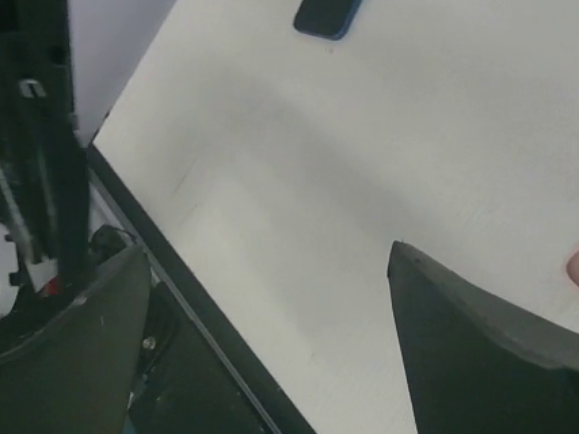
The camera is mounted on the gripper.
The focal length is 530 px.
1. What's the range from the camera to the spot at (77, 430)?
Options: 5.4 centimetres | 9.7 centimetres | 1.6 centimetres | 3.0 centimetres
9.7 centimetres
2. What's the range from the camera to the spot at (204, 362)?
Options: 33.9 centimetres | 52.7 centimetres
52.7 centimetres
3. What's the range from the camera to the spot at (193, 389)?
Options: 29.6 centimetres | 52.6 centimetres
52.6 centimetres
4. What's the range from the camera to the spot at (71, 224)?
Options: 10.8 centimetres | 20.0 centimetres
20.0 centimetres
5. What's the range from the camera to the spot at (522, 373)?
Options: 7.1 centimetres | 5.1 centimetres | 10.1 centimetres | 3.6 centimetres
7.1 centimetres
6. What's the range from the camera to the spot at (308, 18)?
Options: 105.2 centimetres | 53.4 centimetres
53.4 centimetres
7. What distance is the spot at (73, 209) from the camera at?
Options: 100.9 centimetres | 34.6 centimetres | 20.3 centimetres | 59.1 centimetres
20.3 centimetres
